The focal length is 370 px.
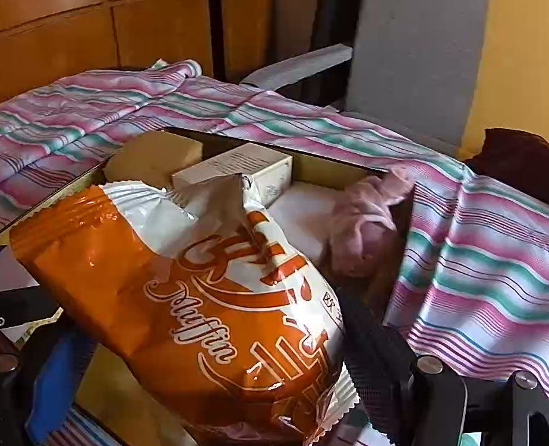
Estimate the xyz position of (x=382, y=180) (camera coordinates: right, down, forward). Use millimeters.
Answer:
(81, -30, 263)

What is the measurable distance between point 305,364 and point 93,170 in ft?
0.98

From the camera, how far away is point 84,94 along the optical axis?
24.29 inches

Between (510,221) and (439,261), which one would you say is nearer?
(439,261)

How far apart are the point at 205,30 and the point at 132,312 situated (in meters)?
1.24

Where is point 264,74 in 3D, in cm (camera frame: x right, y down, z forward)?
(-1.6, -32.0, 74.7)

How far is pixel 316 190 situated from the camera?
0.33 m

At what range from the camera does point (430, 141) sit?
35.60 inches

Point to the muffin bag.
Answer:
[195, 296]

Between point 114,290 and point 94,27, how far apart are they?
0.97m

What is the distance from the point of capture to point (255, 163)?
305mm

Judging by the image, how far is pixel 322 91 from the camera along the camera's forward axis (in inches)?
44.44

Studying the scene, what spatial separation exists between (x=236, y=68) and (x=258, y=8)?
26.8 centimetres

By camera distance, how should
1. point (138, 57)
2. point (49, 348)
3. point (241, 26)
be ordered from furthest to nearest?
point (241, 26) > point (138, 57) > point (49, 348)

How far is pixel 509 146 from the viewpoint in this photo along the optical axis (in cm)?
51.4

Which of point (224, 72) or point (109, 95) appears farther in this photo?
point (224, 72)

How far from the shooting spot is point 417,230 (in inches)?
12.94

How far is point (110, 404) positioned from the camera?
0.602 ft
